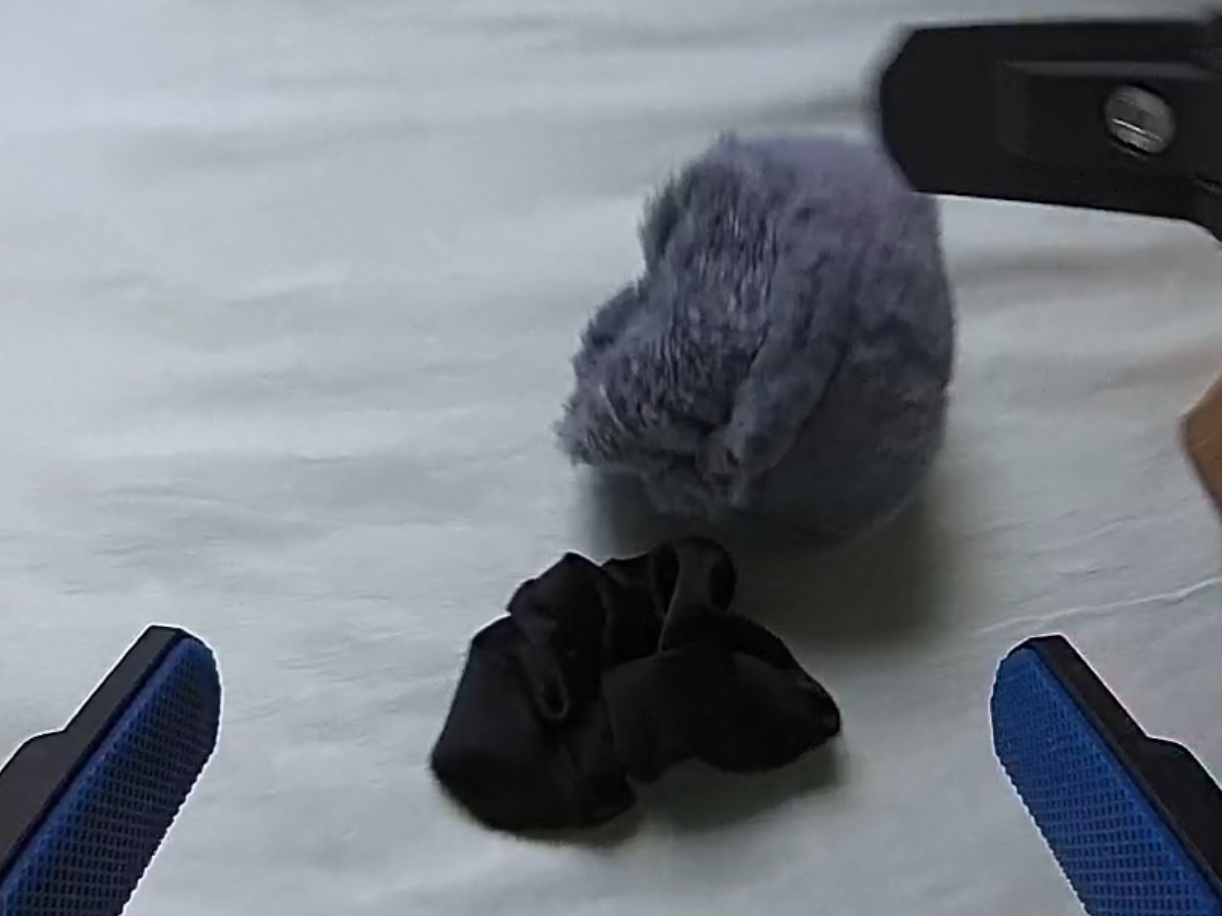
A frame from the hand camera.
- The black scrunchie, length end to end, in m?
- 0.071 meters end to end.
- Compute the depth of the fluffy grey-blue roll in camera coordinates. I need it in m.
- About 0.165 meters.
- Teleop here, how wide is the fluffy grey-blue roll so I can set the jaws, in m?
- Close to 0.074 meters.
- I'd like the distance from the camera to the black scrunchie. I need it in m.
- 0.171 meters.
